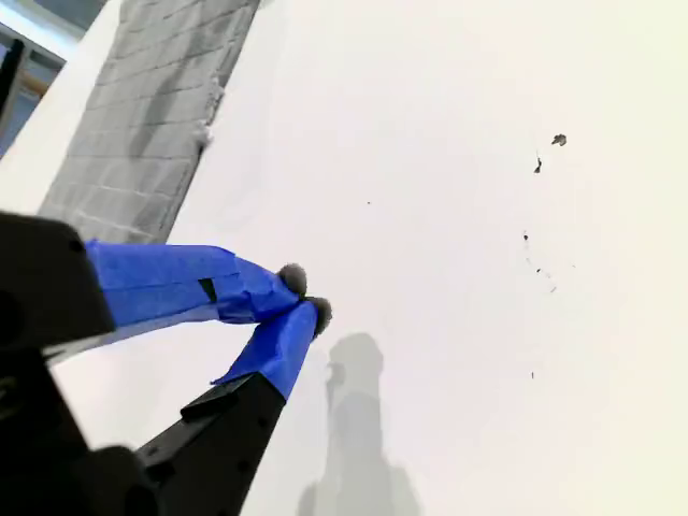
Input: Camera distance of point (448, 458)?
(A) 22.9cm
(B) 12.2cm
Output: B
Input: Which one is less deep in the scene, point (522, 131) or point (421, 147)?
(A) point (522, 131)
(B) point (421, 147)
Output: A
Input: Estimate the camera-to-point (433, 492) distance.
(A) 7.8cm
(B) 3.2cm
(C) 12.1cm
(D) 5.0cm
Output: C
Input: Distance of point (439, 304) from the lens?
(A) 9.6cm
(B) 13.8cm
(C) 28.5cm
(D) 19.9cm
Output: B
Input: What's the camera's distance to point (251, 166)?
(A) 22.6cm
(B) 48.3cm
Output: A
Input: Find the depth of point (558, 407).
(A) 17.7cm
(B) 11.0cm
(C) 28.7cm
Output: B
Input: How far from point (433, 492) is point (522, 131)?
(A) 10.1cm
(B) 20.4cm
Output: A
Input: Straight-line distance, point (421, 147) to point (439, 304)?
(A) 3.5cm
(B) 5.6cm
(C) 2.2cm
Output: B
